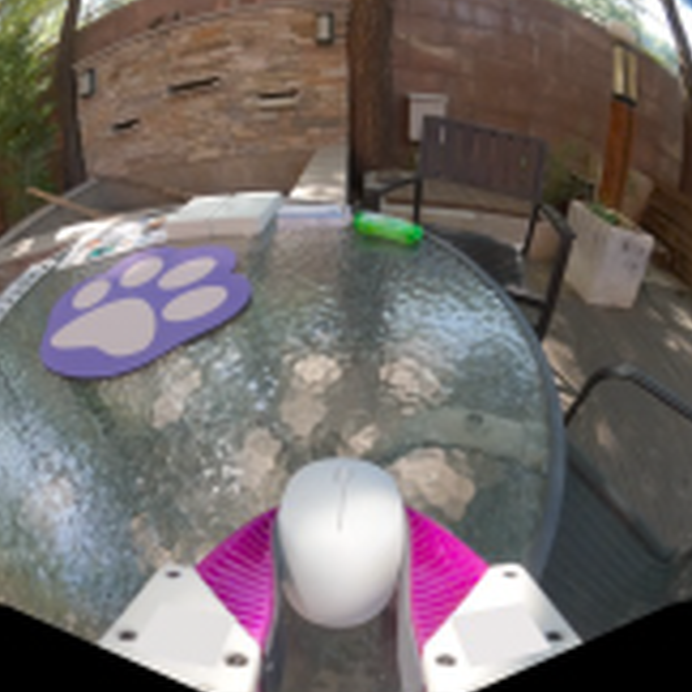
Operator: Depth of the spot at pixel <540, 275> from the viewer?
1) 24.3 feet 2) 6.9 feet 3) 3.7 feet 4) 13.0 feet
Robot: 2)
Operator: Estimate the true distance between the spot at pixel <467, 429> and the spot at pixel <540, 275>.
1) 13.1 feet 2) 7.4 feet 3) 23.4 feet 4) 41.7 feet
Robot: 2)
Operator: What's the distance to the spot at pixel <467, 429> from the camera position?
1) 1.7 feet 2) 0.4 feet 3) 0.8 feet 4) 0.2 feet
Robot: 3)
Operator: Need the farther of the spot at pixel <173, 190> and the spot at pixel <190, 96> from the camera.
1) the spot at pixel <173, 190> 2) the spot at pixel <190, 96>
Robot: 1)
Operator: I'd like to know the distance between the spot at pixel <412, 348> and the spot at pixel <190, 96>.
1) 20.0 feet 2) 11.0 feet
Robot: 2)
Operator: How much is the distance from the spot at pixel <173, 190> to the spot at pixel <104, 113>?
1) 5.9 feet 2) 9.0 feet 3) 3.9 feet
Robot: 3)
